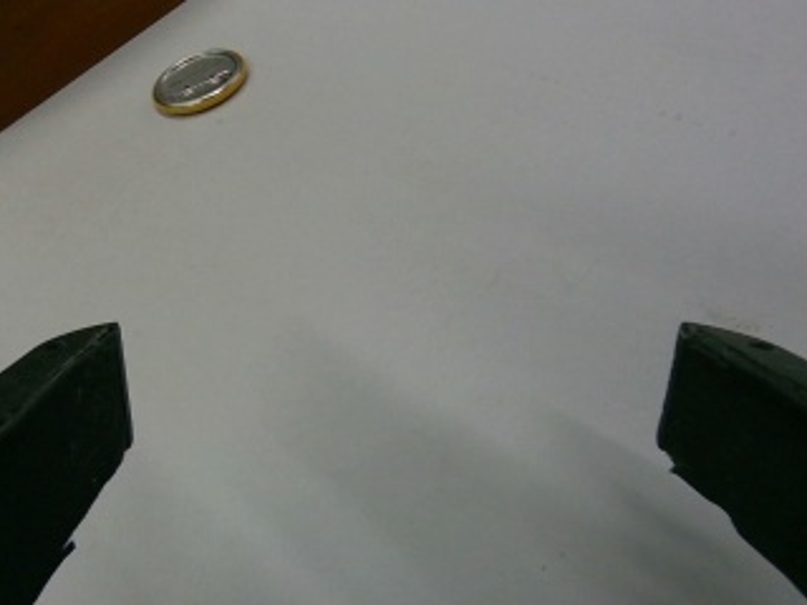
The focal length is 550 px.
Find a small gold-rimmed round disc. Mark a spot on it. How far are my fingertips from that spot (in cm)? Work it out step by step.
Where the fingertips would meet: at (384, 344), depth ≈ 11.2 cm
Small gold-rimmed round disc: at (200, 81), depth ≈ 23.6 cm
Forward = object depth - fingertip depth = 23.6 - 11.2 = 12.4 cm
Right of the fingertips ≈ -7.0 cm
Down from the fingertips ≈ -10.4 cm
Distance = √(forward² + right² + down²) = √(12.4² + (-7.0)² + (-10.4)²) = 17.6 cm
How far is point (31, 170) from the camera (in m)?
0.234
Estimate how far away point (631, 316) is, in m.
0.133
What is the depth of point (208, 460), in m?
0.135
